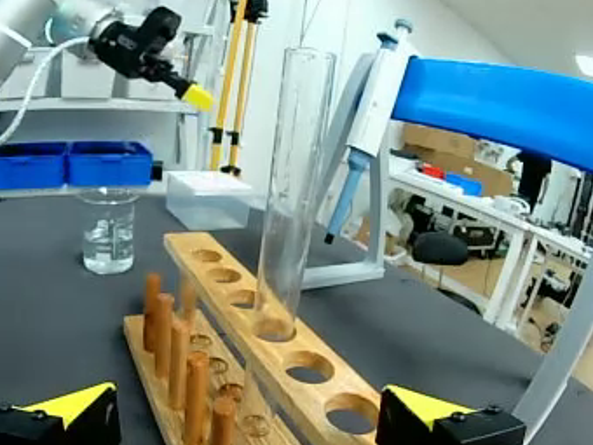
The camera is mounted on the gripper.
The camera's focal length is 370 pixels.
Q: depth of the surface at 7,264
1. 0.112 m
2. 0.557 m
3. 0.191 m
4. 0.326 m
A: 4
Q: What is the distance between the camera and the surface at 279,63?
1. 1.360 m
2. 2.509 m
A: 2
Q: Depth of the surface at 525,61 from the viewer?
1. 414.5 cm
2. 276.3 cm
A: 1
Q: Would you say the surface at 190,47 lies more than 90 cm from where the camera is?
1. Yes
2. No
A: 1
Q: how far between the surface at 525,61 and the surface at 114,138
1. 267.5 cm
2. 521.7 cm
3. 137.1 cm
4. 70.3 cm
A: 2
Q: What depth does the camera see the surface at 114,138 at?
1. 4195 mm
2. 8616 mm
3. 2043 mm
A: 3
